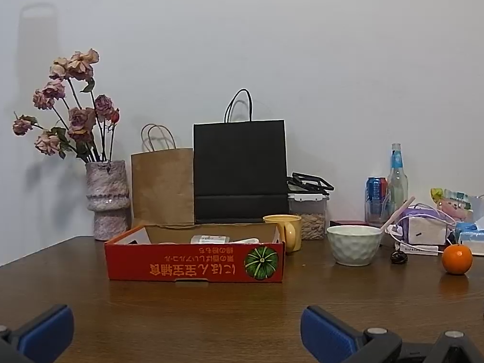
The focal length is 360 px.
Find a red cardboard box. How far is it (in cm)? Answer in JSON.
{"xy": [146, 253], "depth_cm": 64.5}
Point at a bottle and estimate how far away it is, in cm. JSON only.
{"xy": [396, 179], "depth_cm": 90.9}
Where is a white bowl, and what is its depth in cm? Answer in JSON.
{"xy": [354, 245], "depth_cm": 64.6}
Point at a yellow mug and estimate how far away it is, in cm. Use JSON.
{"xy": [292, 223], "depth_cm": 81.4}
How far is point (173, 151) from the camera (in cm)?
104.8
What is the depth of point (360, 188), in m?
0.99
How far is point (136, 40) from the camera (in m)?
1.07
